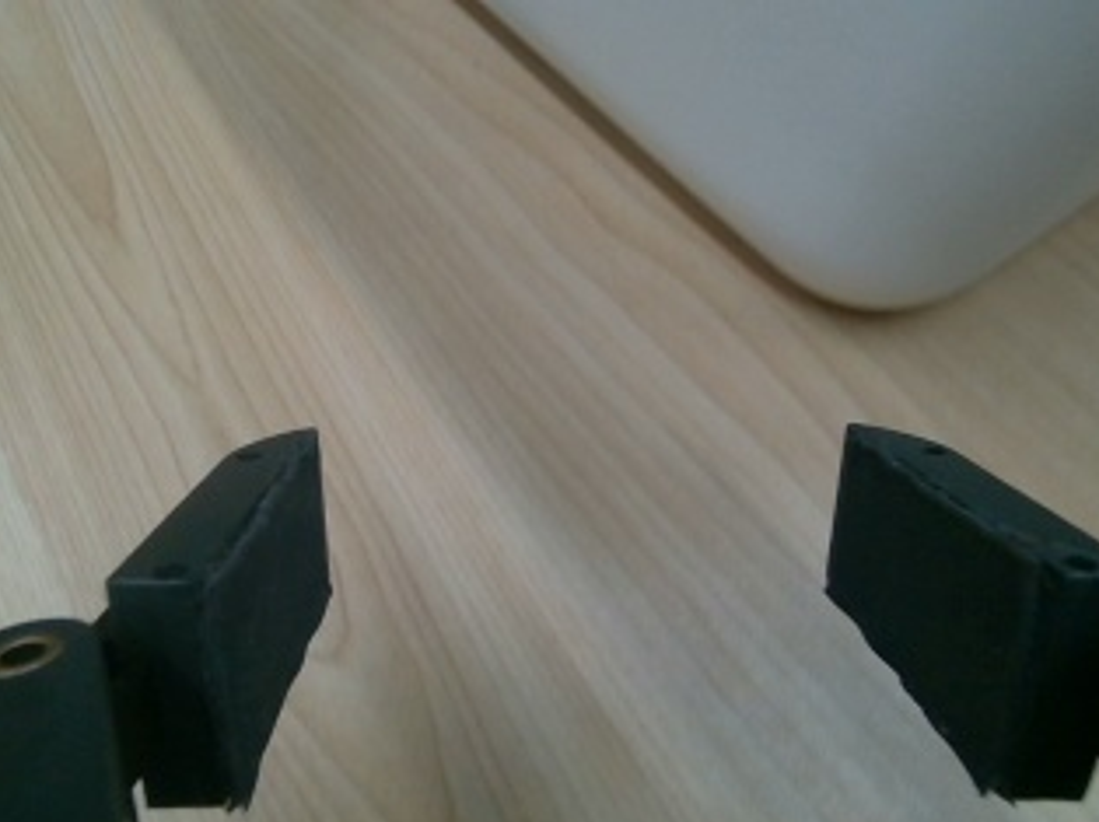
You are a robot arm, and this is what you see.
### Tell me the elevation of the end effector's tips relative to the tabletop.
Approximately 4.4 centimetres

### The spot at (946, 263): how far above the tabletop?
Approximately 2.6 centimetres

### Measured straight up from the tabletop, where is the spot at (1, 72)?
Approximately 0.0 centimetres

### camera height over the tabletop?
Approximately 14.3 centimetres

